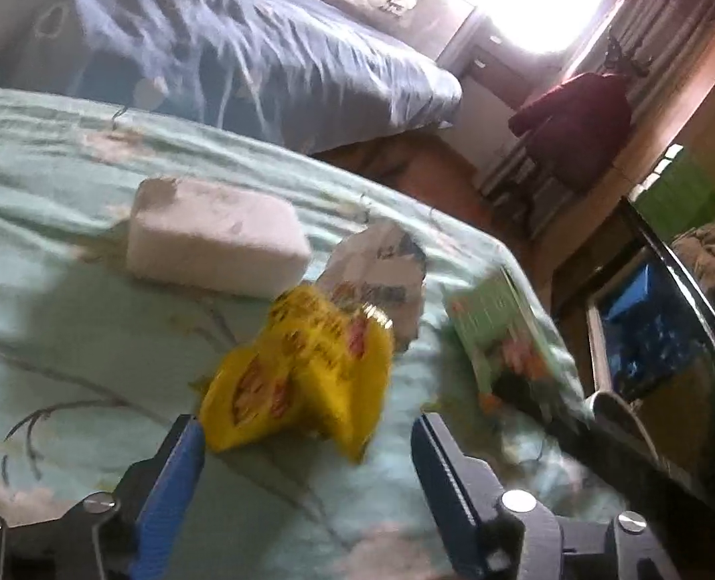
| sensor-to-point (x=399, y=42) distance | 60.8 inches. |
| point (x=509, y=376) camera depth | 8.2 inches. |
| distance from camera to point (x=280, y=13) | 18.8 inches. |
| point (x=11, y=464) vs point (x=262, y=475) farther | Point (x=262, y=475). |
